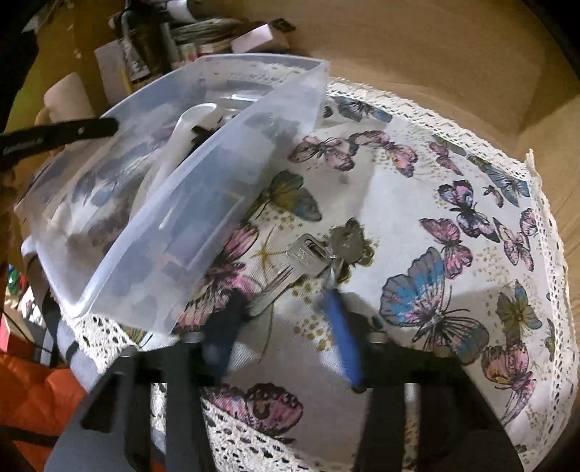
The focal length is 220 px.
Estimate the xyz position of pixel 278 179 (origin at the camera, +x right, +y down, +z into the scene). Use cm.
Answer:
(-0.5, -4.8, 17.3)

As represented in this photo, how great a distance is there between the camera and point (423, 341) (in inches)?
4.14

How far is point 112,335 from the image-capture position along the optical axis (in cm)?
10.3

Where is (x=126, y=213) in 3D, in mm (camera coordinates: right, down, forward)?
(-136, -24, 157)

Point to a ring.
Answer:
[331,255]

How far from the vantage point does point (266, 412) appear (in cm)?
8.9

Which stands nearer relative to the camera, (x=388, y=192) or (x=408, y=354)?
(x=408, y=354)

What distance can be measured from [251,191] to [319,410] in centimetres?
14.1

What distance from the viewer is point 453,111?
0.800ft

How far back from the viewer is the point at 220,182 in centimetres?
10.8

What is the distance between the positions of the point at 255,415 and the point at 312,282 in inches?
3.23

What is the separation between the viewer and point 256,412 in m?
0.088

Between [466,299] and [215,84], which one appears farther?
[215,84]

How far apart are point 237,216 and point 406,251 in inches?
4.66

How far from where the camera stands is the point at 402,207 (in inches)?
6.32

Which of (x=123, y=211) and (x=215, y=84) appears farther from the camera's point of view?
(x=215, y=84)

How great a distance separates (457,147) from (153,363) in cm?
35.8

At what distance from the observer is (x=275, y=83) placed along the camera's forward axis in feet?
0.669
